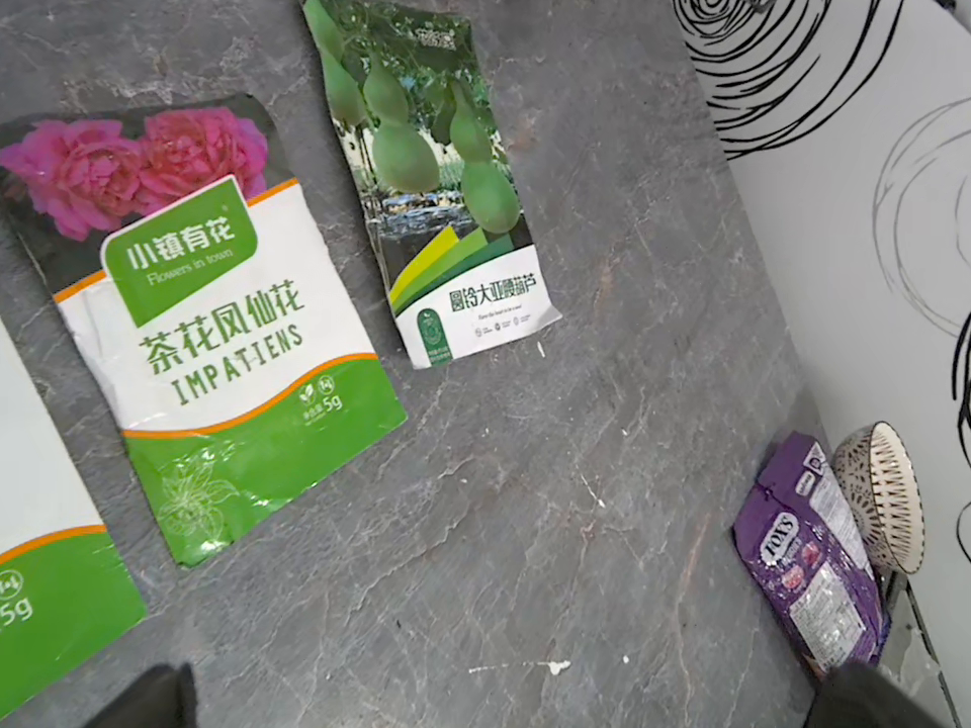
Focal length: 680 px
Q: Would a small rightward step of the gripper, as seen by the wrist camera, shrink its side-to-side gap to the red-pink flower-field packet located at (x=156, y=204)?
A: no
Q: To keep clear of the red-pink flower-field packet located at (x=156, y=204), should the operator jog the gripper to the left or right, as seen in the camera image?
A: right
